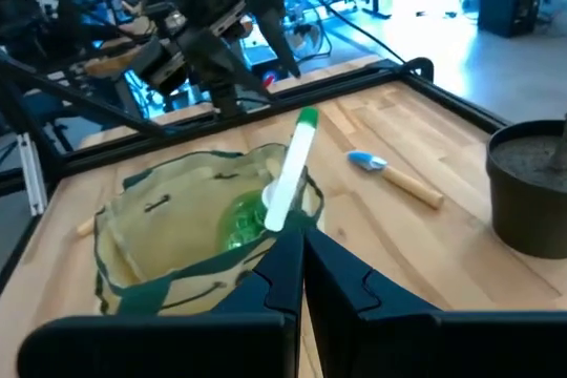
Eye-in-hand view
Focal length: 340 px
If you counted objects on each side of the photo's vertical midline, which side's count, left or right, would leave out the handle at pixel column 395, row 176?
Left
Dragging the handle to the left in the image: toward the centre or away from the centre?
Toward the centre
